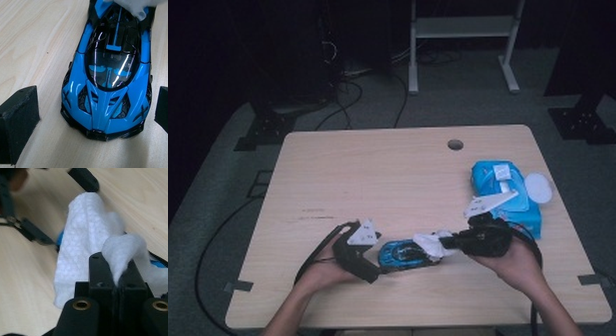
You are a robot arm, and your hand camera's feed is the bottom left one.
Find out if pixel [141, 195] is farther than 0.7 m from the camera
No.
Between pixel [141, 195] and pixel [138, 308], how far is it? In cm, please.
23.6 cm.
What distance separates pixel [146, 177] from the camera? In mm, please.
297 mm.
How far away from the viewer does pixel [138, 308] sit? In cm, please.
7.2 cm.
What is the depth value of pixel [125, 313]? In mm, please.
73 mm.
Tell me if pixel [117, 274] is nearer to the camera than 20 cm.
Yes.
